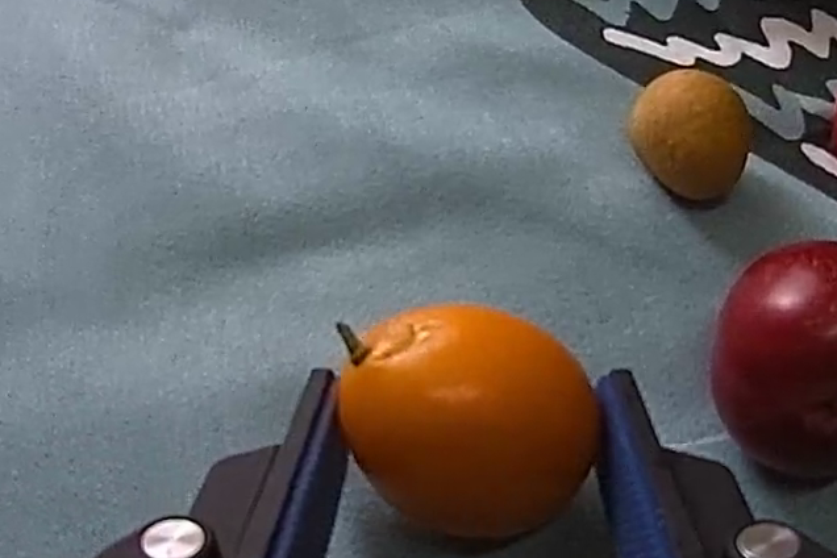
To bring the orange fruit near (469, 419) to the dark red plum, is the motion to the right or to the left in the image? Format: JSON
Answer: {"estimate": "right"}
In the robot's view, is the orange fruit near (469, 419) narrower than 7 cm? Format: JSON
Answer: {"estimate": true}
